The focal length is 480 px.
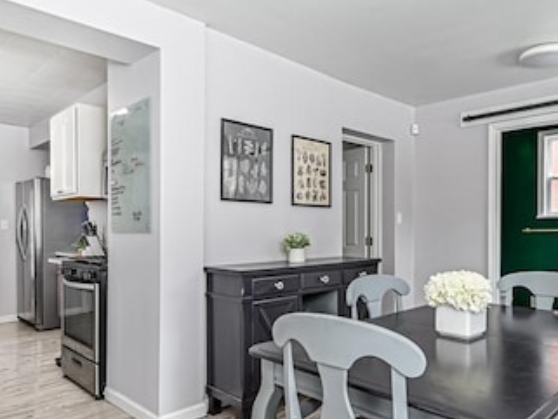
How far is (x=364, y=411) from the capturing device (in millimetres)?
1362

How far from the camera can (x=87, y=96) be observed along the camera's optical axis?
495cm

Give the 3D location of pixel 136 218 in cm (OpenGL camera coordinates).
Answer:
(-88, -7, -314)

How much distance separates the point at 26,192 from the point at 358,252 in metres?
3.99

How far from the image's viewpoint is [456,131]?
4.69 m

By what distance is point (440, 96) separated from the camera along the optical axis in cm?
465

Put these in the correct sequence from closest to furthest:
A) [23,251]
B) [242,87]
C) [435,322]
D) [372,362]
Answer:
[372,362] < [435,322] < [242,87] < [23,251]

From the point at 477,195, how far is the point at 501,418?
3772 millimetres

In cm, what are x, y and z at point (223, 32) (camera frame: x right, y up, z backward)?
(-35, 115, -336)

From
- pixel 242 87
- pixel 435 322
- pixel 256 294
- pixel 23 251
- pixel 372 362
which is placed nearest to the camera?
pixel 372 362

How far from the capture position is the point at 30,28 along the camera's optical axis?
274cm

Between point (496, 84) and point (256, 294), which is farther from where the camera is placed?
point (496, 84)

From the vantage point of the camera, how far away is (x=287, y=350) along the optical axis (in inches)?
52.8

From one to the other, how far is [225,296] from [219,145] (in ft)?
3.38

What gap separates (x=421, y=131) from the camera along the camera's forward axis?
4.99 m

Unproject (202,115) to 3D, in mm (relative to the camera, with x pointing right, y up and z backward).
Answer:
(-464, 572, -3161)

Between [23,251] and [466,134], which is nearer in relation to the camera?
[466,134]

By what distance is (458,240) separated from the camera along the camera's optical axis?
4601mm

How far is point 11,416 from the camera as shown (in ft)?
10.1

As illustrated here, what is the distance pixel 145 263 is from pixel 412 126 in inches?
126

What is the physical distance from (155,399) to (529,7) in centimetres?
317

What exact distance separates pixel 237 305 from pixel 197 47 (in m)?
1.61

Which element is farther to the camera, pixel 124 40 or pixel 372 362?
pixel 124 40
